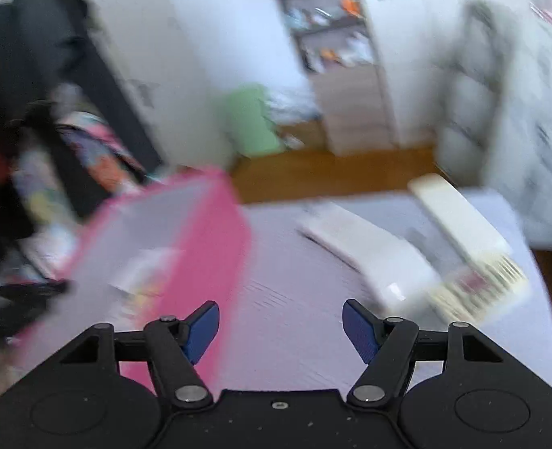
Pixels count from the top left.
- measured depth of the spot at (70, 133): 88.8cm
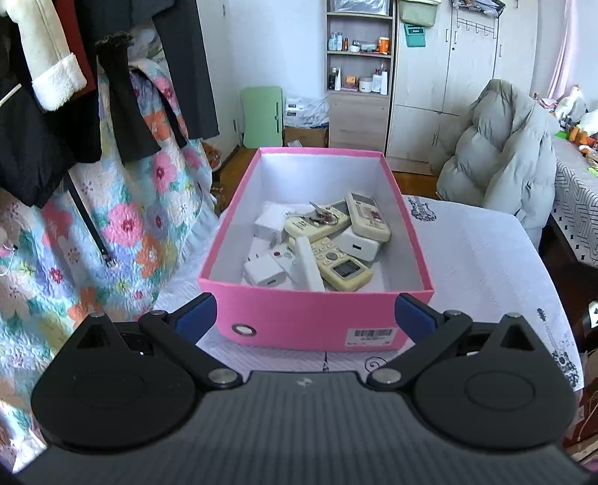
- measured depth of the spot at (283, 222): 41.4cm
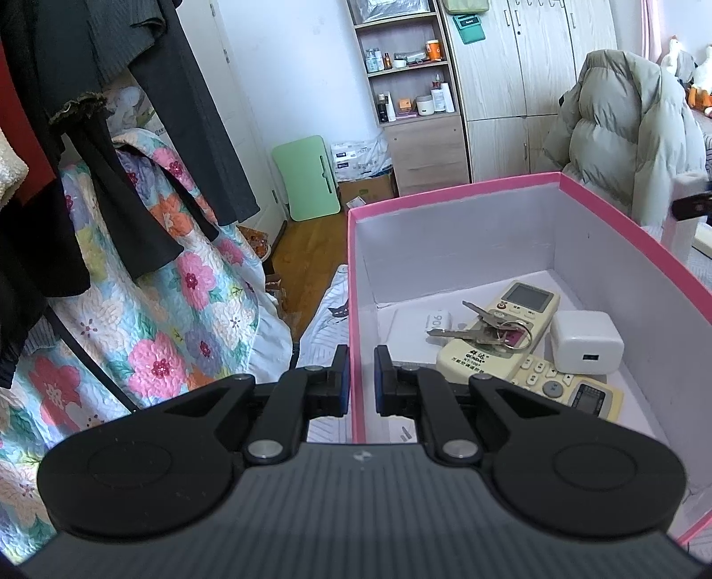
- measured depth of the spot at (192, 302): 85.3cm
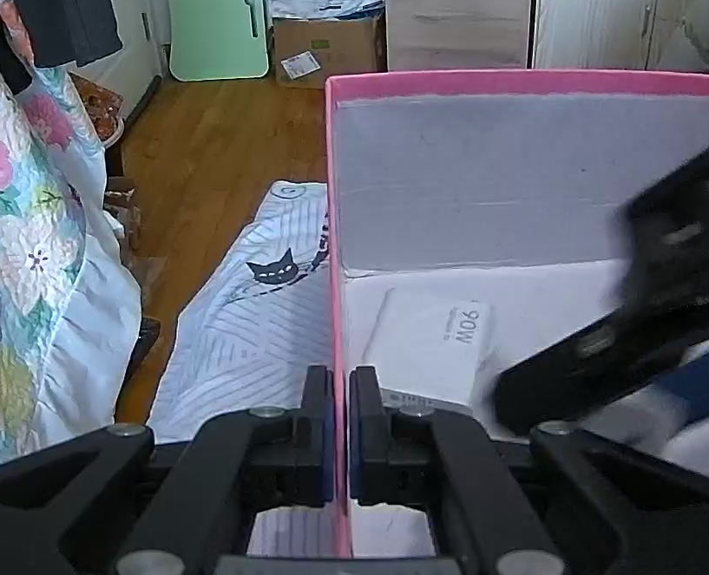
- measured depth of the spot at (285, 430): 10.2cm
